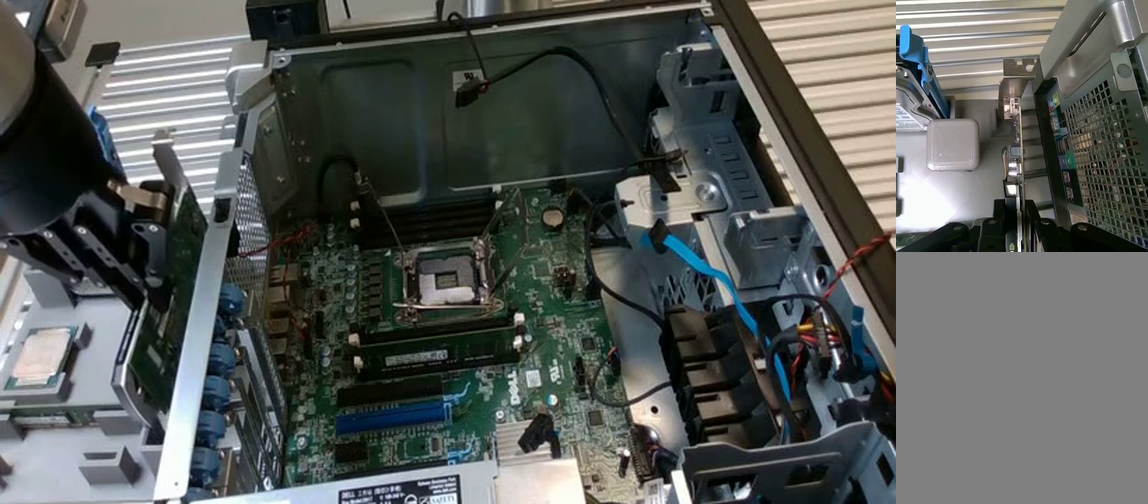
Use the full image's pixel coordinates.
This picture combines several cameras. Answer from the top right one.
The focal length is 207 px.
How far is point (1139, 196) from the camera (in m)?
0.13
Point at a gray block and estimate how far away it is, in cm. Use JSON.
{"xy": [952, 145], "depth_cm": 11.2}
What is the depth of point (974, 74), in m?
0.28
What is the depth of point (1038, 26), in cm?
30.5
